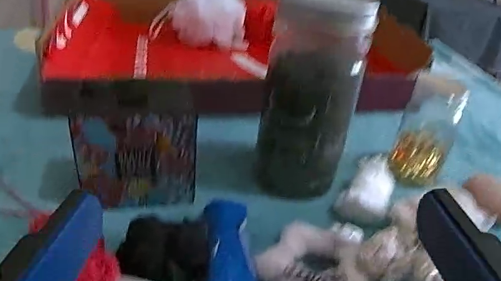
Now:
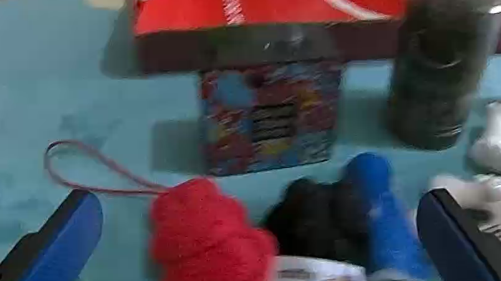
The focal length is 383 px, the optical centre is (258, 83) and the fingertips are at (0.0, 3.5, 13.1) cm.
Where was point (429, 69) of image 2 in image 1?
[287, 125]
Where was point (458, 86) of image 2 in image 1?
[317, 141]
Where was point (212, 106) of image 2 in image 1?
[80, 146]
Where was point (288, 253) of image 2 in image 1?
[131, 276]
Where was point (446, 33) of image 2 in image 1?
[299, 92]
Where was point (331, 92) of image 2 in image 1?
[186, 141]
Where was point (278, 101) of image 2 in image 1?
[138, 146]
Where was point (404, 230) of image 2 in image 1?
[244, 269]
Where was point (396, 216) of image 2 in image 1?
[238, 255]
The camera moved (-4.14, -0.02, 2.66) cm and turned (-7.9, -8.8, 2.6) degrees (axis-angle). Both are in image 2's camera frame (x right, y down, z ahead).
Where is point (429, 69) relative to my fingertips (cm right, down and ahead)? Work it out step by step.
Match in image 1: (287, 125)
Lens distortion: too large to triangulate
Depth: about 19.1 cm
Right of the camera: about 9.2 cm
Down from the camera: about -0.7 cm
From the fingertips = (right, down, depth) - fingertips = (9.2, -0.7, 19.1) - (0.0, 3.5, 13.1) = (9.2, -4.2, 6.0) cm
Is that point where the fingertips would close? no
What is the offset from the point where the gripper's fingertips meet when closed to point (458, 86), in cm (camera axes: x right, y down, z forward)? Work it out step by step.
Match in image 1: (317, 141)
Lens distortion: too large to triangulate
Depth: about 18.9 cm
Right of the camera: about 11.0 cm
Down from the camera: about 0.2 cm
From the fingertips = (right, down, depth) - fingertips = (11.0, 0.2, 18.9) - (0.0, 3.5, 13.1) = (11.0, -3.3, 5.8) cm
Is that point where the fingertips would close? no
